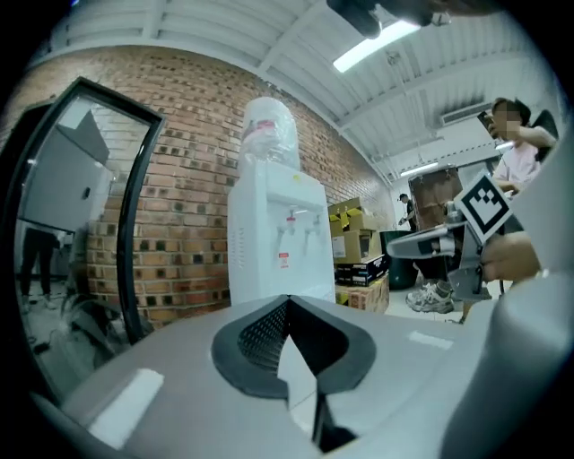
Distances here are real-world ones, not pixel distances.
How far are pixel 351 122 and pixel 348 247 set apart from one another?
2.63m

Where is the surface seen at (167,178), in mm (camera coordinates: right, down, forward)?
(-567, -240, 496)

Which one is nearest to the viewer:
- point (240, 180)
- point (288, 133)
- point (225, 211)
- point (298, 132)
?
point (240, 180)

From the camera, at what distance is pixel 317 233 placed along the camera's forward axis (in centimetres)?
42.0

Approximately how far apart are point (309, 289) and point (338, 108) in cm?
307.2

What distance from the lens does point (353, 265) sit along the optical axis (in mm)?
864

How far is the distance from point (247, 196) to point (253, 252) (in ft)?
0.50

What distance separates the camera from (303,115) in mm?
1361

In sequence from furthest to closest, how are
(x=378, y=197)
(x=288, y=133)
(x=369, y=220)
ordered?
(x=378, y=197) → (x=369, y=220) → (x=288, y=133)

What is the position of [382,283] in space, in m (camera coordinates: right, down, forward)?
(0.717, 0.410, 0.849)

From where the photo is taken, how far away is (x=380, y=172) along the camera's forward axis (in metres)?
3.54

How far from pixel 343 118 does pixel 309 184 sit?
285.9 centimetres

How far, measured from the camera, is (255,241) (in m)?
0.31

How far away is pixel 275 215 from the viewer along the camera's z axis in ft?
1.23

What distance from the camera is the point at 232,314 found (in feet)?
0.22

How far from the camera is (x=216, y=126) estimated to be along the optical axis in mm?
677

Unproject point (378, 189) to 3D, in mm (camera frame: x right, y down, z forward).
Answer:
(2373, -1023, 3020)

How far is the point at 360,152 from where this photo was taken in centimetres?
260.9

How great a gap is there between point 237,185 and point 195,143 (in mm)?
486

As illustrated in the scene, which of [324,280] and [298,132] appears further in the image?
[298,132]

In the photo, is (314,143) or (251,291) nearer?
(251,291)

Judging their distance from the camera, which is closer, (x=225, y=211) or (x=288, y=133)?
(x=288, y=133)

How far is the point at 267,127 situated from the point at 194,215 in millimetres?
501
